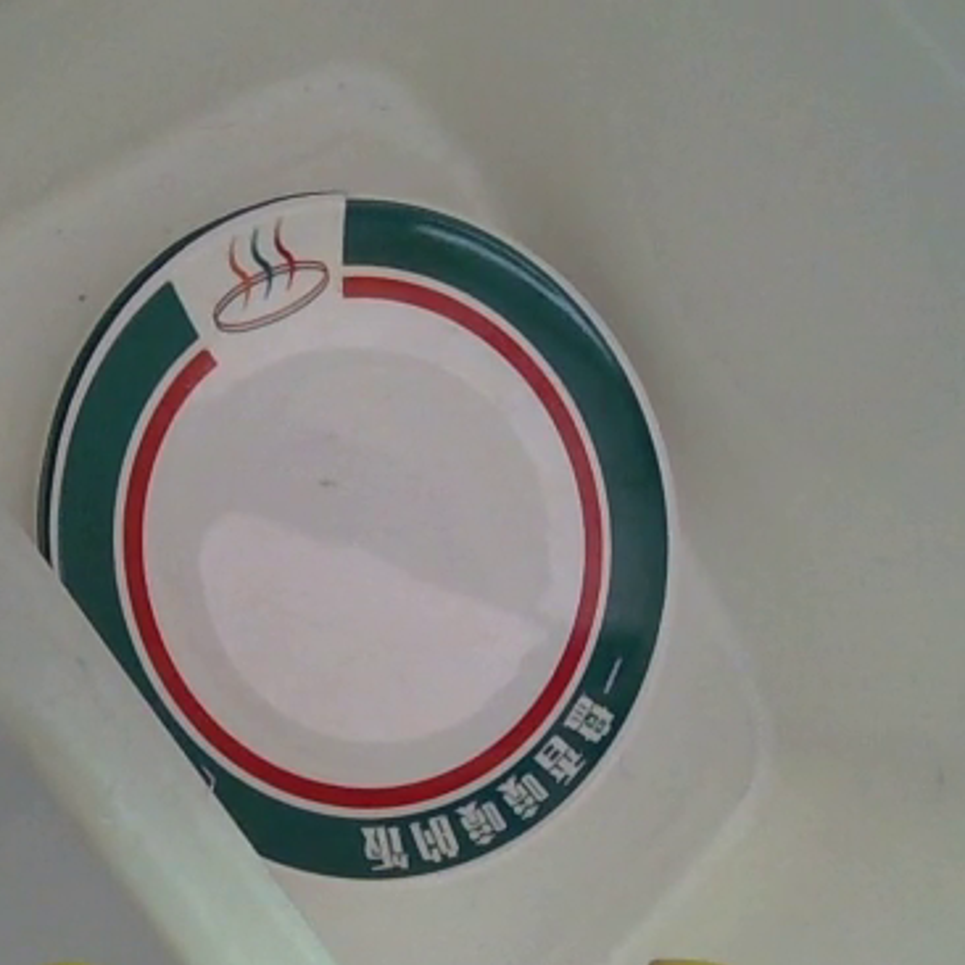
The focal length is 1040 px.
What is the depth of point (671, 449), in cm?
31.6
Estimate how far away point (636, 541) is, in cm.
31.2
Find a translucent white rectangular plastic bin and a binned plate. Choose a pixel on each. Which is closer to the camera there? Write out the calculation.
Translucent white rectangular plastic bin: pixel (876, 235), depth: about 23.4 cm
Binned plate: pixel (357, 497), depth: about 28.1 cm
Comparison: 23.4 < 28.1
Answer: translucent white rectangular plastic bin
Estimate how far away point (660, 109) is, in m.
0.248
